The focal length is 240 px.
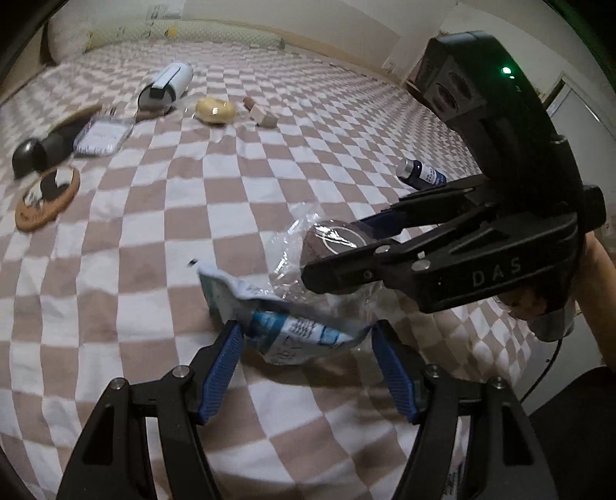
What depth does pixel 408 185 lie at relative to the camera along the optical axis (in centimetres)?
38.2

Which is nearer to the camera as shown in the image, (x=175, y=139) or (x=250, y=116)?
(x=175, y=139)

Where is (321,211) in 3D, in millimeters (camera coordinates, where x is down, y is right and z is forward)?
(-55, 17, 245)

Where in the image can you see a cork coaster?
(48,198)

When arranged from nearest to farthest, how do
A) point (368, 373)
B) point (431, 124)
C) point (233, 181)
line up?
point (368, 373) → point (233, 181) → point (431, 124)

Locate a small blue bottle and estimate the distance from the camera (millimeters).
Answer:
(421, 173), 359 millimeters

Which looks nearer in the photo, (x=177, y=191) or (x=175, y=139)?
(x=177, y=191)

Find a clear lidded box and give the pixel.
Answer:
(102,134)

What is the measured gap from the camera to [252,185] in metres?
0.229

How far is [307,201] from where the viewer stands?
0.245m

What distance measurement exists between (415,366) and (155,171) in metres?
0.266

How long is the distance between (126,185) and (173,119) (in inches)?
6.05

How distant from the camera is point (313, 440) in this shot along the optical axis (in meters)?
0.120

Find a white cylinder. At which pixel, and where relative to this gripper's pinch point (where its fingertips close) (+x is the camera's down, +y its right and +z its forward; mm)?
[169,82], offset (-298, -198, 94)

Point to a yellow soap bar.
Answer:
[215,110]

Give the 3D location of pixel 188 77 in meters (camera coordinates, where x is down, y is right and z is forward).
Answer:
(-0.319, -0.200, 0.271)

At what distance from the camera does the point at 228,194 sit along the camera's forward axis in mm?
211

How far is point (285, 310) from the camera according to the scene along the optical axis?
117 millimetres

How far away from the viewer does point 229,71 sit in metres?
0.412

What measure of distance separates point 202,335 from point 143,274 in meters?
0.063

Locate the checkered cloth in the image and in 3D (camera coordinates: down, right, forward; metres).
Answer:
[192,239], at (-0.019, -0.089, 0.172)

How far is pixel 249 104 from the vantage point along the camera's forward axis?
12.57 inches

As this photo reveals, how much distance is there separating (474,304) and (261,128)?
1.296 feet
